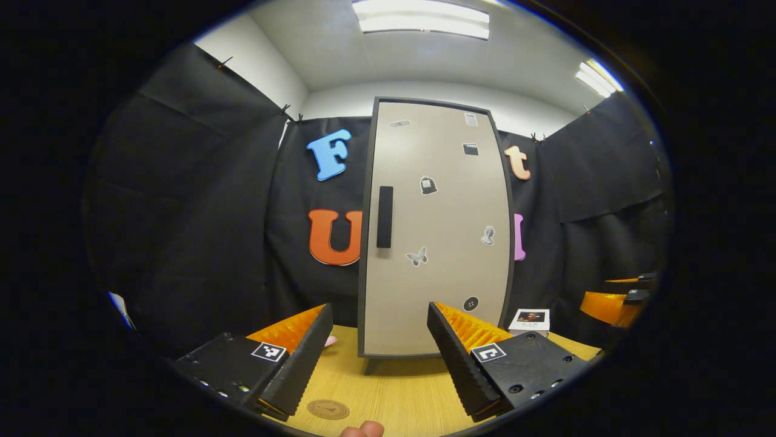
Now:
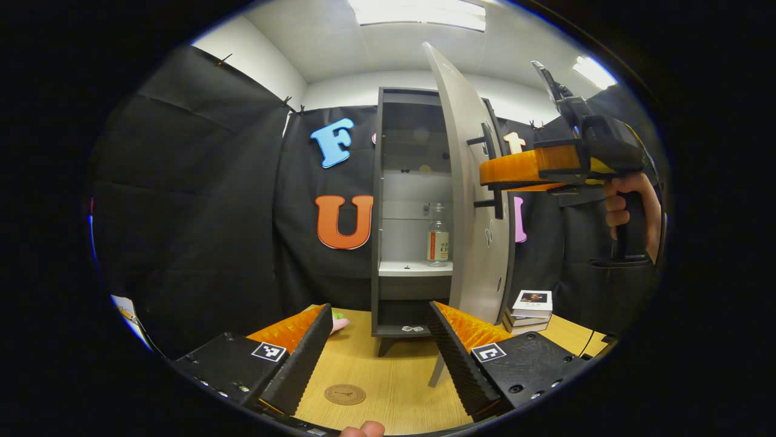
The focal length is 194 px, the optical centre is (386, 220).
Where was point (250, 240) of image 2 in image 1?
[240, 250]
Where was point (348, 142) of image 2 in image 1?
[344, 154]
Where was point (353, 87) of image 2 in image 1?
[353, 97]
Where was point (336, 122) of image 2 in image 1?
[333, 133]
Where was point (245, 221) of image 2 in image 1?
[237, 231]
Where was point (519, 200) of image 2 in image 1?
[519, 217]
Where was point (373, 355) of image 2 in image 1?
[359, 373]
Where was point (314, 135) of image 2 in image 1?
[310, 145]
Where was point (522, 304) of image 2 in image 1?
[518, 324]
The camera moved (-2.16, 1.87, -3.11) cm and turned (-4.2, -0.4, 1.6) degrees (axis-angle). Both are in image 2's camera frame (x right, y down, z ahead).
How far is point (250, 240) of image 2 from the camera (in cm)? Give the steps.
Match in image 1: (240, 250)
Lens distortion: too large to triangulate
Estimated depth ≈ 78.0 cm
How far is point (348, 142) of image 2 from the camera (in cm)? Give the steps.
Match in image 1: (344, 154)
Lens distortion: too large to triangulate
Estimated depth ≈ 101.4 cm
